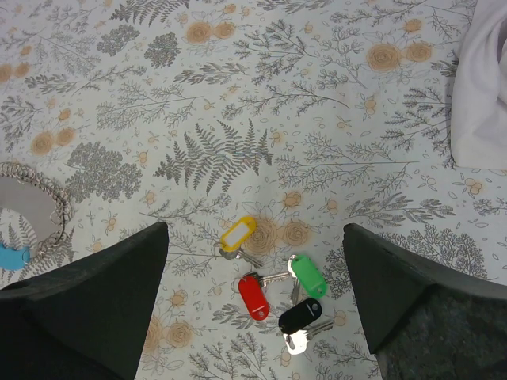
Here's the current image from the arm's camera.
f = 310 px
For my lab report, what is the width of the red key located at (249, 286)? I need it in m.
0.023 m
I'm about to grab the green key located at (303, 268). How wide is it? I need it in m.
0.022 m
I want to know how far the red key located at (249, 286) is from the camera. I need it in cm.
33.4 cm
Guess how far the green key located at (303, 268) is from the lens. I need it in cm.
32.8 cm
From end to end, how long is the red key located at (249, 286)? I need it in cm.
4.8 cm
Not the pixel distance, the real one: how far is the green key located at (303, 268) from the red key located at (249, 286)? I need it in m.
0.062 m
